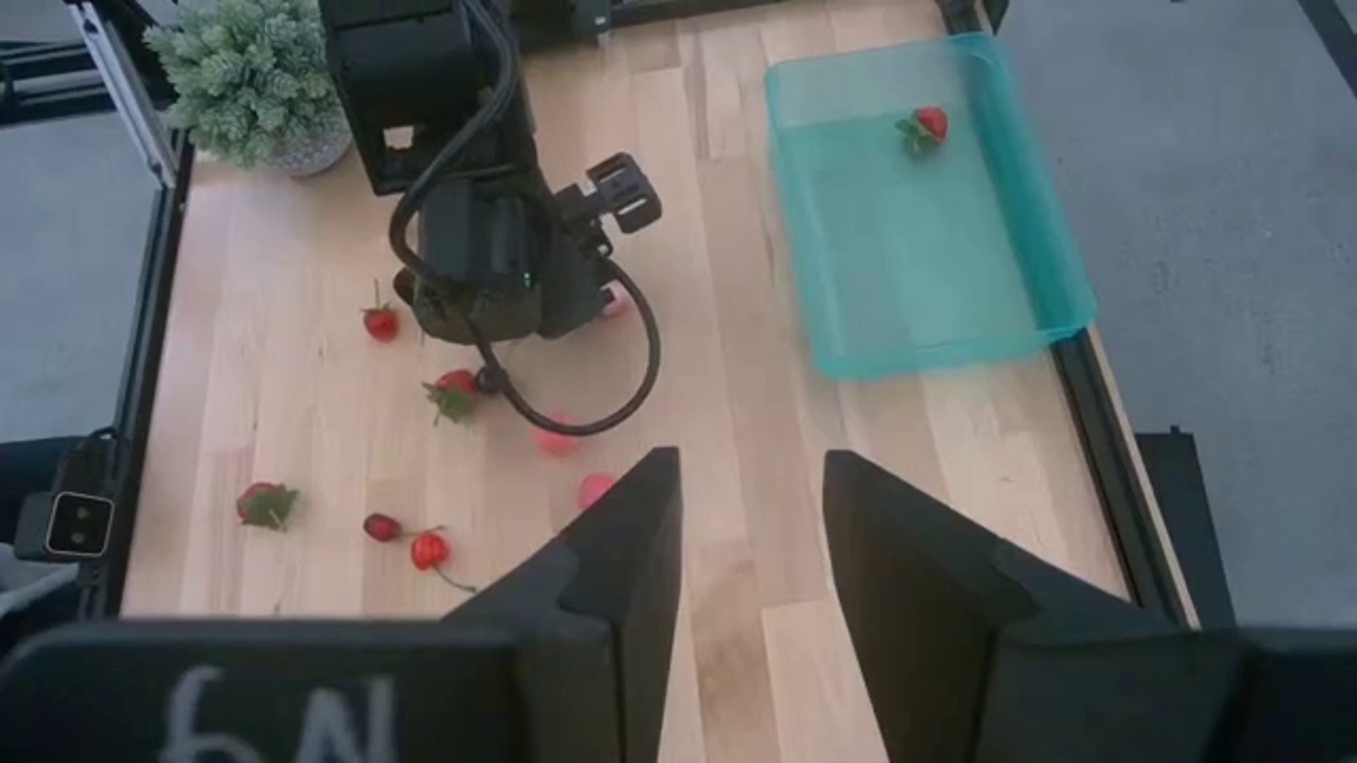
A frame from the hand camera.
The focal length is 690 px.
To reach the red strawberry located at (450, 391), the teal container located at (936, 255) would have to move horizontally in the image, toward the left.
For the potted plant located at (257, 109) to end up where the red strawberry located at (450, 391) is, the camera-frame move is 0.150 meters to the right, 0.214 meters down and 0.006 meters back.
the on-screen vertical direction for getting the teal container located at (936, 255) to the potted plant is up
